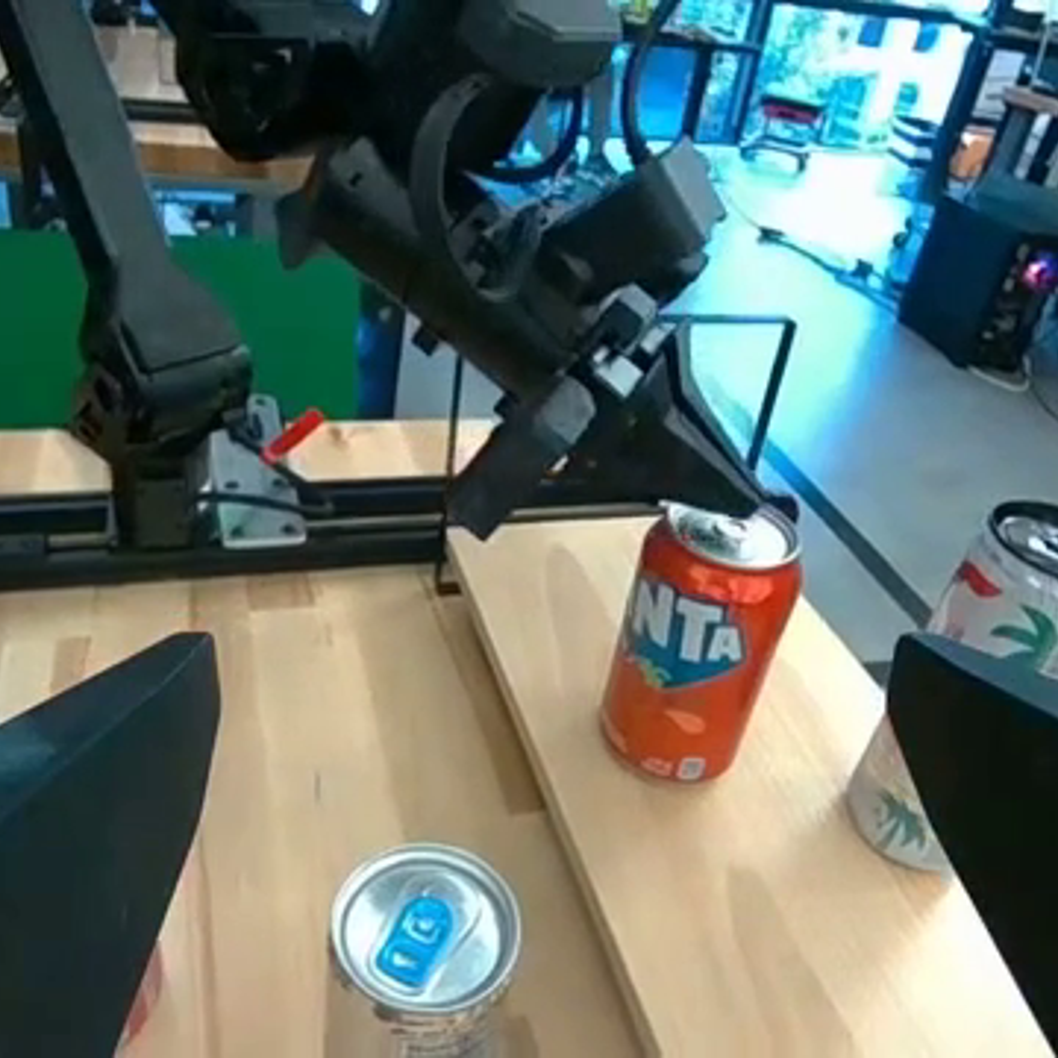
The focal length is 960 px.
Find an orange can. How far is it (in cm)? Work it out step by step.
Position in the image: (718, 562)
Endpoints: (626, 619), (771, 658)
Span in pixels = sqrt((771 - 626)^2 + (658 - 619)^2) = 150 px
Actual span ≈ 6.1 cm
Depth = focal length * actual span / span in pixels = 960 * 6.1 / 150 = 39.0 cm
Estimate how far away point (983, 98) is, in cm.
385.9
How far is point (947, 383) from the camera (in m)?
3.184
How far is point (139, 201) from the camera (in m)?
0.498
